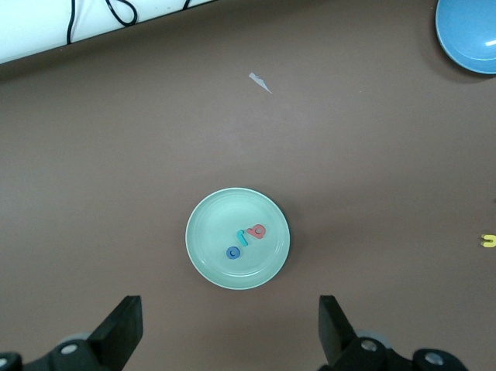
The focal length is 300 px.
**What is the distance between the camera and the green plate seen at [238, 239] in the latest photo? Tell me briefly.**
Looks like 58.4 centimeters.

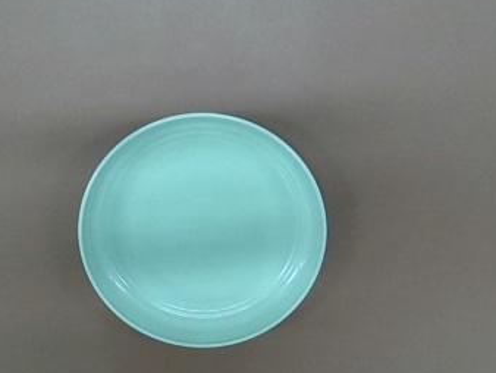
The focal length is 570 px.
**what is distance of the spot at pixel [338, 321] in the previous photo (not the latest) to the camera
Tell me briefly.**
I'd say 12.1 centimeters.

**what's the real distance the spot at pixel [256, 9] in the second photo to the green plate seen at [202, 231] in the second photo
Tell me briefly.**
roughly 18.1 centimeters

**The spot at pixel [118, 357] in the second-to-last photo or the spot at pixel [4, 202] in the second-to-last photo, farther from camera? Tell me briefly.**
The spot at pixel [4, 202] in the second-to-last photo is the more distant one.

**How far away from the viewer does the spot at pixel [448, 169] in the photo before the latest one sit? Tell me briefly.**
It's roughly 54.8 centimeters from the lens.

